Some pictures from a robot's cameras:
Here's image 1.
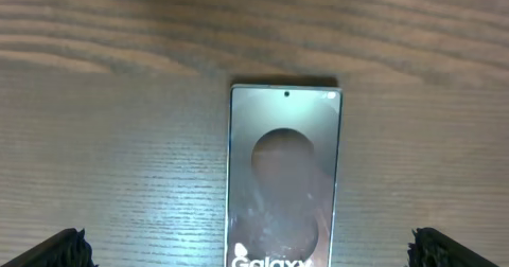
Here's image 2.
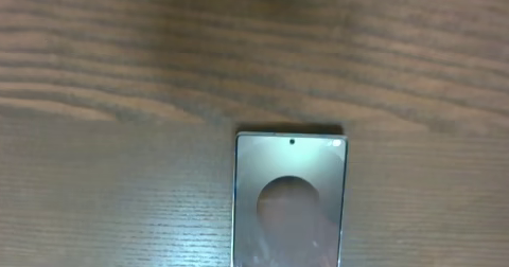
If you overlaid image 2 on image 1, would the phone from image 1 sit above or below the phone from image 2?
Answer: above
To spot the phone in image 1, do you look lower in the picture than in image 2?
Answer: no
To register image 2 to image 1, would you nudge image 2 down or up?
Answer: up
